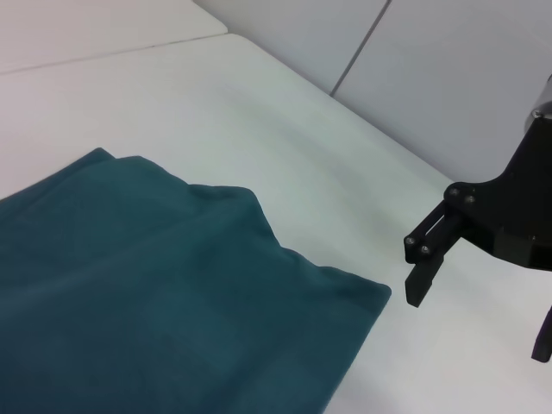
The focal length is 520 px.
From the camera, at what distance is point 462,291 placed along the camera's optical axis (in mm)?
536

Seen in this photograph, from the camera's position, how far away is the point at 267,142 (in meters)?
0.58

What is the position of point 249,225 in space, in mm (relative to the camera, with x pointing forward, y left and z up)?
(439, 17, -12)

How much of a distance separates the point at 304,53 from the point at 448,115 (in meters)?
0.23

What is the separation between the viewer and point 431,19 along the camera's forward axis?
0.71 metres

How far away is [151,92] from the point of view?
1.774ft

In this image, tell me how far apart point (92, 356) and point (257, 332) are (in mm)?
112

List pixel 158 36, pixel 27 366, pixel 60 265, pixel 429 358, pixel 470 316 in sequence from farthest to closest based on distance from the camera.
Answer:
pixel 158 36 > pixel 470 316 > pixel 429 358 > pixel 60 265 > pixel 27 366

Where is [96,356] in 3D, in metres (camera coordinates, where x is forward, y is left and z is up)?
(0.287, 0.094, -0.079)

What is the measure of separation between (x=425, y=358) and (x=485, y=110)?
17.02 inches

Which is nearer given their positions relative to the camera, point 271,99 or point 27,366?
point 27,366

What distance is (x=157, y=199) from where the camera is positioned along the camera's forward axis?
41.1 cm

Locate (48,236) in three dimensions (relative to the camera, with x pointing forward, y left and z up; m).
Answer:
(0.333, 0.139, -0.016)

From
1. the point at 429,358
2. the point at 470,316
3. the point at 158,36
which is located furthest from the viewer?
the point at 158,36

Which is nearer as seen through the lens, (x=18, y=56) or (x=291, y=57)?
(x=18, y=56)

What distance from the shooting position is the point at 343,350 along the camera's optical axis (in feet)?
1.25

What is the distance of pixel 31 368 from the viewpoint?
26.6 cm

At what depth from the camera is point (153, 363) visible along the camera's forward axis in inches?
11.83

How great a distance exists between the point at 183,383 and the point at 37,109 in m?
0.26

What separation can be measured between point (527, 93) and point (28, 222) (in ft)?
2.07

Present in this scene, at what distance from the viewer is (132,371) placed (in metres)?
0.29

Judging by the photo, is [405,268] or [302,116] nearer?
[405,268]

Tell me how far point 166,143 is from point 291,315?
7.96 inches
